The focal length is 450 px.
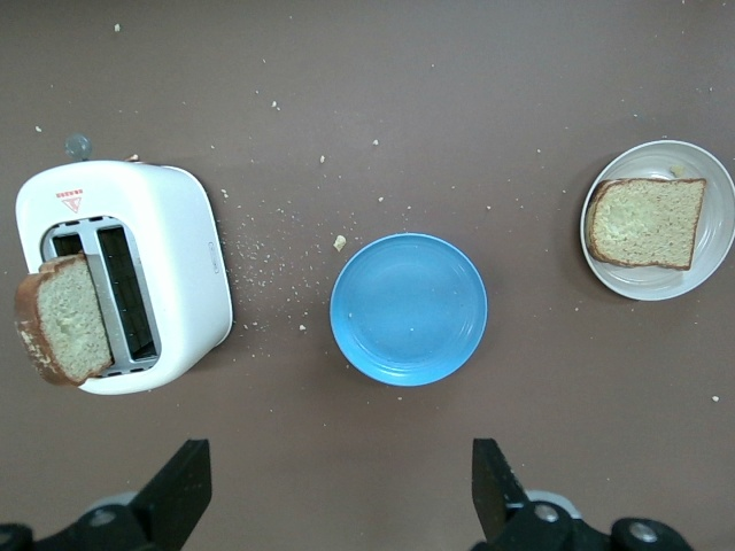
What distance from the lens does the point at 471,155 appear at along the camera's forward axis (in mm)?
552

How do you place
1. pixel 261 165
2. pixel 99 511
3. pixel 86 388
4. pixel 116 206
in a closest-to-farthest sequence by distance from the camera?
1. pixel 99 511
2. pixel 116 206
3. pixel 86 388
4. pixel 261 165

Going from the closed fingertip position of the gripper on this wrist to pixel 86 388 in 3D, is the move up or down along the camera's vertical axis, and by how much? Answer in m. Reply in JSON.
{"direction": "down", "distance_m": 0.042}

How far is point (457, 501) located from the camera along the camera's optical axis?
2.081 ft

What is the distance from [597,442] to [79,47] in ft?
2.751

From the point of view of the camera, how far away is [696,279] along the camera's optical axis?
0.569 meters

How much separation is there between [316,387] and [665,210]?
497 millimetres

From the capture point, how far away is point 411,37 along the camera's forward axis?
527mm

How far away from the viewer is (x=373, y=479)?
626 millimetres

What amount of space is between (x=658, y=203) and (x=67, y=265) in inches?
25.35

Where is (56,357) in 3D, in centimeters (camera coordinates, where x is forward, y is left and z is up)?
(35.5, 25.4, -6.2)

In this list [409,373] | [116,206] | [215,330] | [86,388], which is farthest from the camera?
[409,373]

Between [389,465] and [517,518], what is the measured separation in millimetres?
559

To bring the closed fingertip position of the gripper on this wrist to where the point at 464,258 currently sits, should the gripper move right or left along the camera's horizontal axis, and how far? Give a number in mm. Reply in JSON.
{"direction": "right", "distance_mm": 125}

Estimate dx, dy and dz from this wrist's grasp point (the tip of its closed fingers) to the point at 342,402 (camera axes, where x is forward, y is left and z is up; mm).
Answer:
(440, 29, -104)

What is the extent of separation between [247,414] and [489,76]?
1.762 feet

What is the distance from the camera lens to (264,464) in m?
0.618

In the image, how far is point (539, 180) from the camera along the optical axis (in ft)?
1.834

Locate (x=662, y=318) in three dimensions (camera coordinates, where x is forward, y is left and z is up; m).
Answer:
(0.593, -0.391, -0.051)

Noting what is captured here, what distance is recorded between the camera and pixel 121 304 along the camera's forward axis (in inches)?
16.75

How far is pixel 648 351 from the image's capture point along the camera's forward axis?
601 millimetres

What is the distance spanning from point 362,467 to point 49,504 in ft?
1.451

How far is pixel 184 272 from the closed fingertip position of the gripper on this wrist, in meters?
0.331

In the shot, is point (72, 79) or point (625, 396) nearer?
point (72, 79)

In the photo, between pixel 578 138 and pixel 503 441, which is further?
pixel 503 441

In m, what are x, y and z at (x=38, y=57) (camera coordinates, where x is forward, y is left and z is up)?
(0.521, 0.392, 0.262)

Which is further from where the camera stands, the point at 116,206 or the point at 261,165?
the point at 261,165
